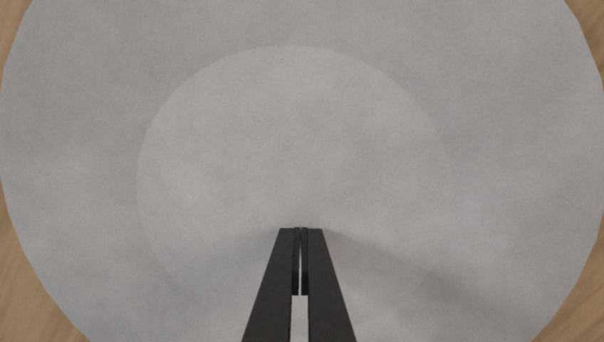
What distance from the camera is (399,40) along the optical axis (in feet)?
0.386

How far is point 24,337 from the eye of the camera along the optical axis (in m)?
0.188

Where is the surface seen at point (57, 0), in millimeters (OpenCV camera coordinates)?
(-82, -57, 114)

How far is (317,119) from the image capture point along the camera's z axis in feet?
0.435

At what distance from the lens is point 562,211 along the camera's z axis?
5.07 inches

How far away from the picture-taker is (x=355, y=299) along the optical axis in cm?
16.0

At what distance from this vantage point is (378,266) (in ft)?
0.502

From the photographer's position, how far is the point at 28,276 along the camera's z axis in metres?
0.173

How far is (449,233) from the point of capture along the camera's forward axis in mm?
145

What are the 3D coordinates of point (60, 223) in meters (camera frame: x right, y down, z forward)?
(-0.104, 0.023, 0.147)

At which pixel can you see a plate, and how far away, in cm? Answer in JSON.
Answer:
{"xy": [309, 134], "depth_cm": 13.5}
